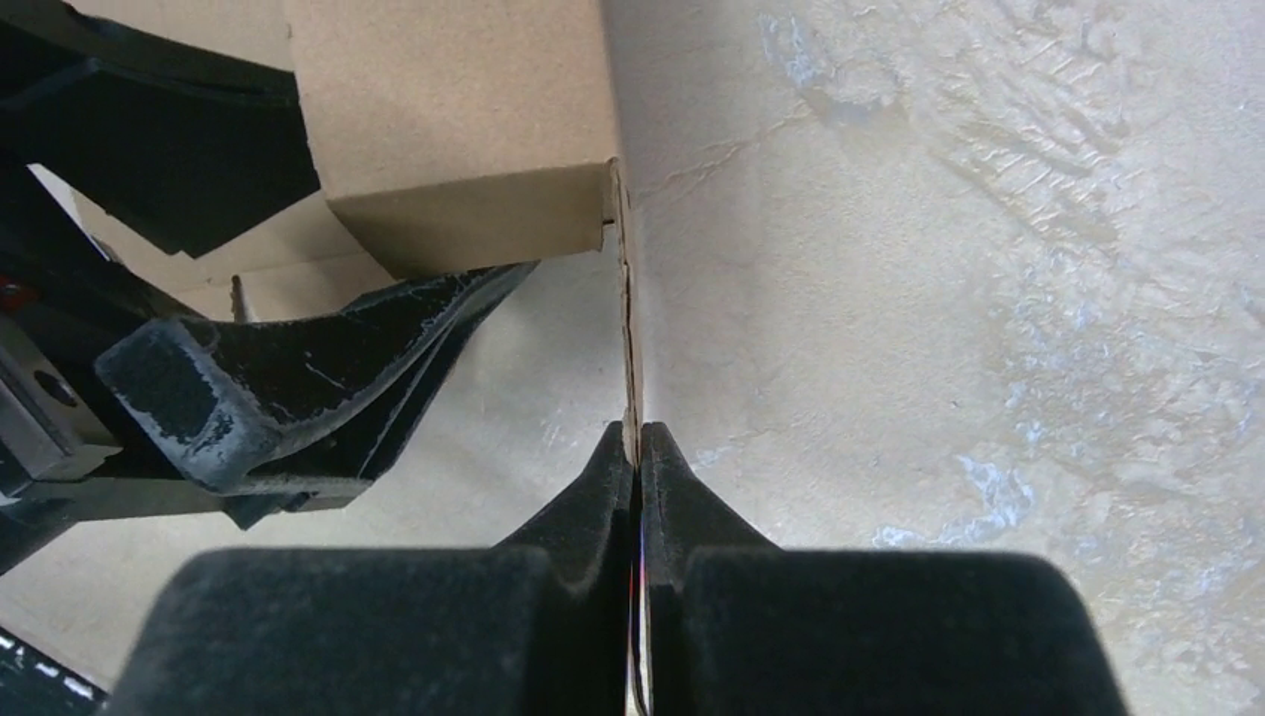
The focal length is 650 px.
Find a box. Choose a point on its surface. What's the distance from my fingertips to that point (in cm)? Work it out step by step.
Where the fingertips would meet: at (637, 435), depth ≈ 15.0 cm
Box: at (458, 97), depth ≈ 10.9 cm
Ahead = object depth - fingertip depth = 10.9 - 15.0 = -4.1 cm
Right of the fingertips ≈ -3.0 cm
Down from the fingertips ≈ -6.1 cm
Total distance = √(ahead² + right² + down²) = √((-4.1)² + (-3.0)² + (-6.1)²) = 7.9 cm
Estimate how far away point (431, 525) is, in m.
0.240
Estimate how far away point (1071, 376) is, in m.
0.208
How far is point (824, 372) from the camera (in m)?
0.215
